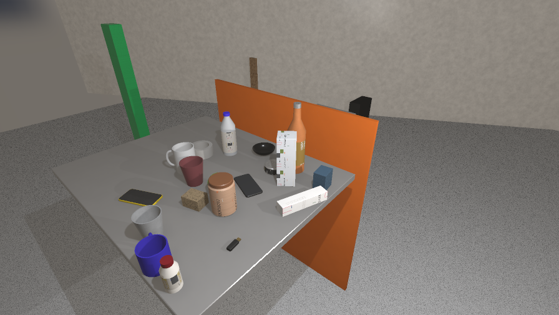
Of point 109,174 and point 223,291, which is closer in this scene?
point 223,291

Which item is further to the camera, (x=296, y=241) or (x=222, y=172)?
(x=296, y=241)

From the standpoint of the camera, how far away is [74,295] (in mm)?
1680

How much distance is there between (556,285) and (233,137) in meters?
2.199

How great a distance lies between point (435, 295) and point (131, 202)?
1.765 m

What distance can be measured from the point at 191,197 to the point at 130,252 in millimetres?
247

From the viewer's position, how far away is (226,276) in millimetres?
745

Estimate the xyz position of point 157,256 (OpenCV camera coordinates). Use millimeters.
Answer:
(-318, 258, 717)

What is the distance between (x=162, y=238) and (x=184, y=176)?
0.338 meters

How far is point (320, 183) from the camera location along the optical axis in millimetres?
1048

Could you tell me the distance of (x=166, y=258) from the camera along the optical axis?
0.676 m

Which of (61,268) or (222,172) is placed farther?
(61,268)

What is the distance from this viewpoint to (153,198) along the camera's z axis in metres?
1.023

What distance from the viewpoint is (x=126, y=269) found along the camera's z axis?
1.838 m

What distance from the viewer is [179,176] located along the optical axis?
45.78 inches

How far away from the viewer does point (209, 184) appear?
899 millimetres

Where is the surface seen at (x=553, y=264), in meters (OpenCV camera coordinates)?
(1.864, 0.723, 1.872)
